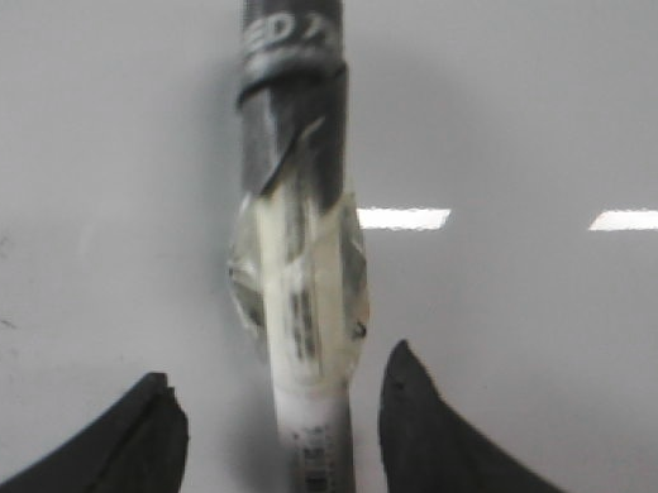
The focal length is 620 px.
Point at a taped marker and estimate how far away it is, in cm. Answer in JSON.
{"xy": [297, 305], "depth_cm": 10.8}
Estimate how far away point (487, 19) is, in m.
0.147
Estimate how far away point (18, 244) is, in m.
0.132
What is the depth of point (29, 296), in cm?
13.3
